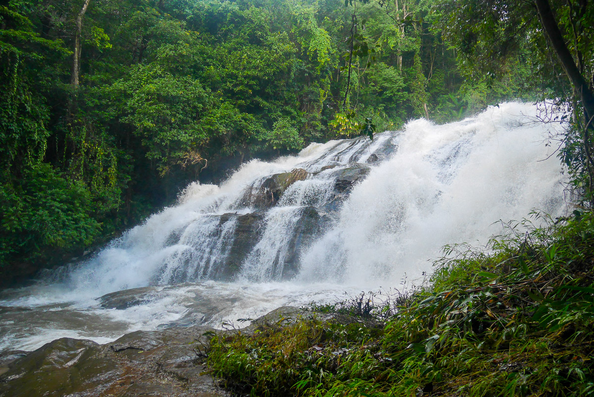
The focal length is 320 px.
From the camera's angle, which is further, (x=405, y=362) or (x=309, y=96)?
(x=309, y=96)

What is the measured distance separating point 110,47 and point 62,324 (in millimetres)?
12376

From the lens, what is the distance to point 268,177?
1337cm

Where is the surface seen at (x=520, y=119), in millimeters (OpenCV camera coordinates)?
(7630, -2687, 10820)

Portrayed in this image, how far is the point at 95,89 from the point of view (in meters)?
12.5

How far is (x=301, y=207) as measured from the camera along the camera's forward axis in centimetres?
1033

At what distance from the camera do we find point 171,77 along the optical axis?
14195mm

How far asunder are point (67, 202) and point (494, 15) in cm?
1221

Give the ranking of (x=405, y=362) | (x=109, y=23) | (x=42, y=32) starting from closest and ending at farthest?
(x=405, y=362)
(x=42, y=32)
(x=109, y=23)

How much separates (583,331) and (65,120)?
15.1 m

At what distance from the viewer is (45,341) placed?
6.01 m

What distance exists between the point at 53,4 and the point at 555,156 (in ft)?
58.6

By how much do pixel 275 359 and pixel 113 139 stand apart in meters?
13.7

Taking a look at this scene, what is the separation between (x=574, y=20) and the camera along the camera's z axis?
307 cm

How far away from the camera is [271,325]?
3.83m

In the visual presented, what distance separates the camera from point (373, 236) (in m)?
8.98

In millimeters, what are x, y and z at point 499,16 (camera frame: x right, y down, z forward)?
(2941, -2635, 4598)

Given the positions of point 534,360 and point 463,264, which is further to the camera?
point 463,264

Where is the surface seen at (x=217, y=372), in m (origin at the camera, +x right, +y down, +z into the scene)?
(-0.73, 1.59, 2.90)

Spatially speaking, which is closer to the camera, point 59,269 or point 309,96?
point 59,269

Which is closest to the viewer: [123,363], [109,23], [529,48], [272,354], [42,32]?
[272,354]

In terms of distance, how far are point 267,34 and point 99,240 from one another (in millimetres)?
14639

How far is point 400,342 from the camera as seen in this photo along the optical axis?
2.45 metres
